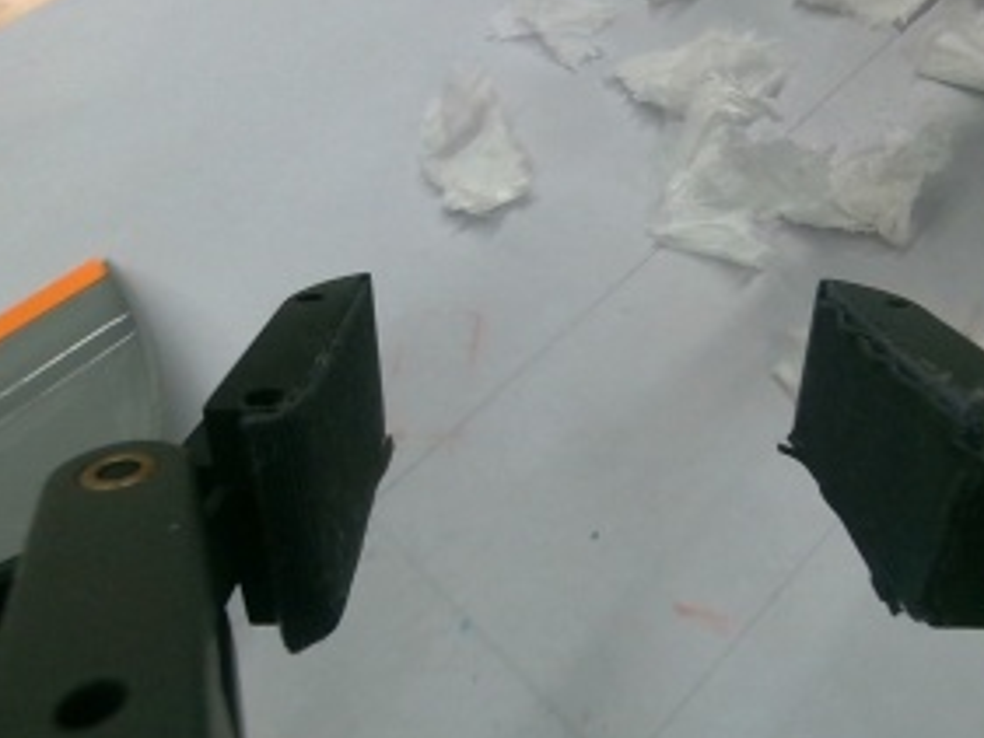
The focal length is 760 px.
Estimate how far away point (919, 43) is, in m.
0.272
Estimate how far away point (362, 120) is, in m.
0.280
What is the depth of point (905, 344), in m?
0.092
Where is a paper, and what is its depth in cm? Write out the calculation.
Position in the image: (477, 166)
Edge pixels: (425, 168), (510, 127)
Span in the image = sqrt((510 - 425)**2 + (168 - 127)**2) = 94 px
Physical span ~ 3.3 cm
Distance from the camera = focal length * physical span / span in the image = 760 * 3.3 / 94 = 26.7 cm
